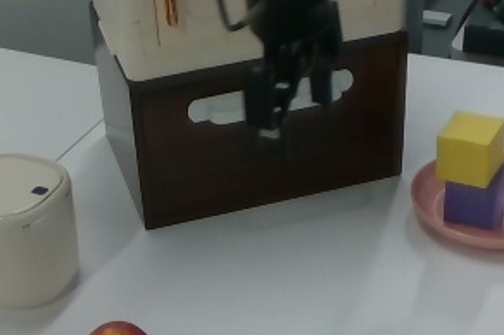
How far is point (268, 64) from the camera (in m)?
0.923
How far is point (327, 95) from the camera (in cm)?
103.1
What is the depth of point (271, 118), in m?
0.933
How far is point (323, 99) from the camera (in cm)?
103.6
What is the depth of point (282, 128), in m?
0.958
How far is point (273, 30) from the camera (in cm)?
91.5
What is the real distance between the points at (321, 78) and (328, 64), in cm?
2.0
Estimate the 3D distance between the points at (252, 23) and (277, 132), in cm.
10.3
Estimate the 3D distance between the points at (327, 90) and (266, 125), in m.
0.123
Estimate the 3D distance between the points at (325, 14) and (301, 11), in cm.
2.9
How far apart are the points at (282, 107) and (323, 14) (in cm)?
9.1
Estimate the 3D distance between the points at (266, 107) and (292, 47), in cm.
6.2
